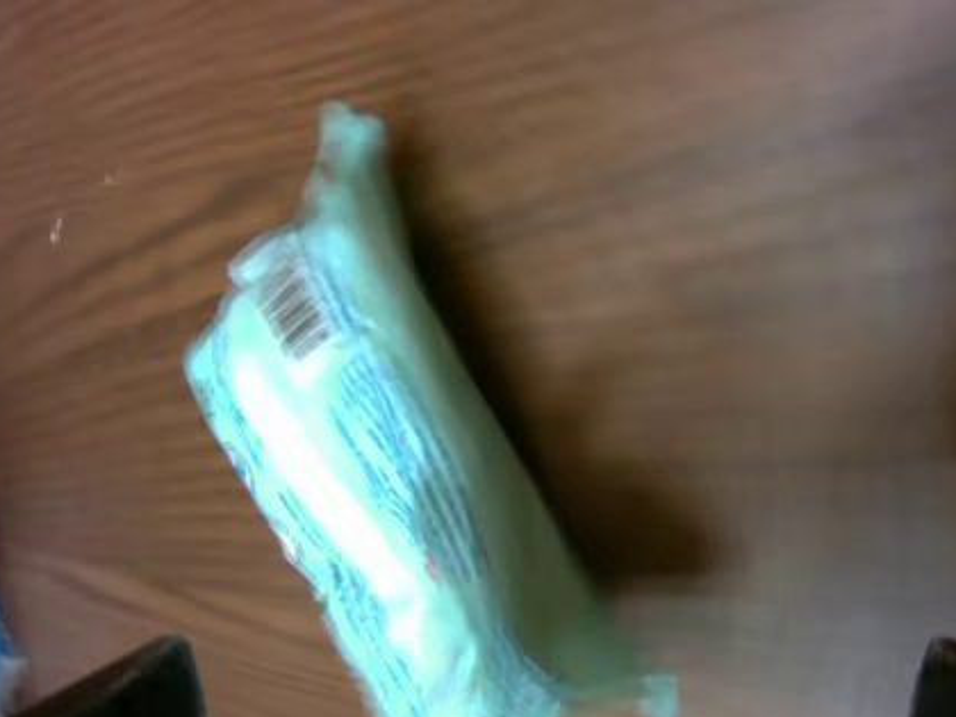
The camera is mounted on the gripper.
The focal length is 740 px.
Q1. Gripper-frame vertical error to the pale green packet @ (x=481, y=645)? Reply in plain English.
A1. The up/down offset of the pale green packet @ (x=481, y=645) from the tool axis, in gripper coordinates, is 0.026 metres down.

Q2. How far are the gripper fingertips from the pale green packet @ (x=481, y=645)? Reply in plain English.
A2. From the end effector fingertips to the pale green packet @ (x=481, y=645) it is 0.045 metres.

